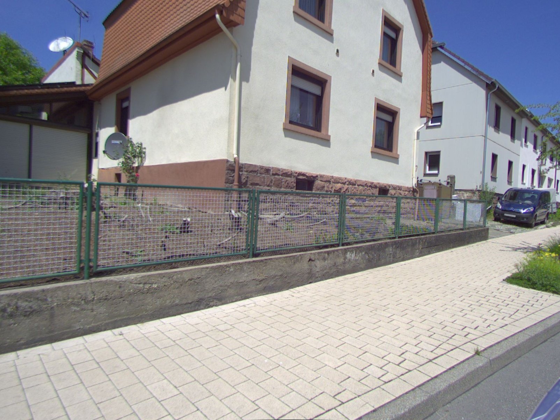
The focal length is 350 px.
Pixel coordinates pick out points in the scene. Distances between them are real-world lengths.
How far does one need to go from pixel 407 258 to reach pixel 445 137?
588 inches

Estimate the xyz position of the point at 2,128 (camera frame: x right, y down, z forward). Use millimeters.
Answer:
(-9881, -2793, 12738)

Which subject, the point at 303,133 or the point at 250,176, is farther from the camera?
the point at 303,133

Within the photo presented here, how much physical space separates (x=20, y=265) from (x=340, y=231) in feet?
14.4

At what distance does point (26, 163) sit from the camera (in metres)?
13.3

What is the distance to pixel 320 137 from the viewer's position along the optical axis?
30.8 ft

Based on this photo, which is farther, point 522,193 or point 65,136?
point 522,193

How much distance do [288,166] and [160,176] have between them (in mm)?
3658

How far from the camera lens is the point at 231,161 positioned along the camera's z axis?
744 centimetres

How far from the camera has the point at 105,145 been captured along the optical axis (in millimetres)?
10790

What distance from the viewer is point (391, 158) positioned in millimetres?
12004

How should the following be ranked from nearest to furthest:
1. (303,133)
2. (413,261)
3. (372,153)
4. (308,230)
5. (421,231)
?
(308,230) < (413,261) < (421,231) < (303,133) < (372,153)

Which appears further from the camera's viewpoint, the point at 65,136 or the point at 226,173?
the point at 65,136

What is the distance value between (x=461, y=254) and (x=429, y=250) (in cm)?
86

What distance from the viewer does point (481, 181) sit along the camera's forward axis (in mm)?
18423

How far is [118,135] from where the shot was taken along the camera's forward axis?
41.5 feet

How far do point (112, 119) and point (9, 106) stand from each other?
12.6ft

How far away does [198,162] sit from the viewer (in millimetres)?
8185

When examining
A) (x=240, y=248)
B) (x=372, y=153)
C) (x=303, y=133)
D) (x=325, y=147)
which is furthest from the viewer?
(x=372, y=153)

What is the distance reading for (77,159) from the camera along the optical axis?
14.4m

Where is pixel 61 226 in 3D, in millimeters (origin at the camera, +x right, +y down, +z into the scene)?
(-2744, 197, 4466)

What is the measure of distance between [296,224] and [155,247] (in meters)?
2.93

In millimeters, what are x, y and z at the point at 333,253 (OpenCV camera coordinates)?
(890, 698, 5754)
